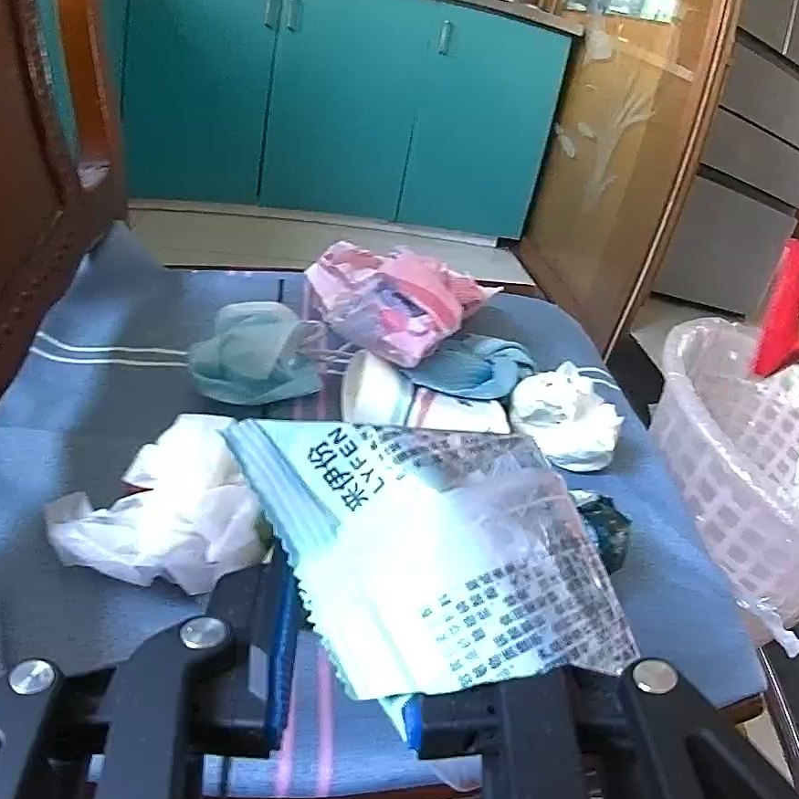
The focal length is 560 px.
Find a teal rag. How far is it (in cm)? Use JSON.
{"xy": [253, 363], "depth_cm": 30.6}
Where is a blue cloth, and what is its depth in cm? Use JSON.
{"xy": [86, 400], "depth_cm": 32.3}
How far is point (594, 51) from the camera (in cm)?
124.9
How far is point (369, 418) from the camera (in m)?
0.292
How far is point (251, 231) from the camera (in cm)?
154.2
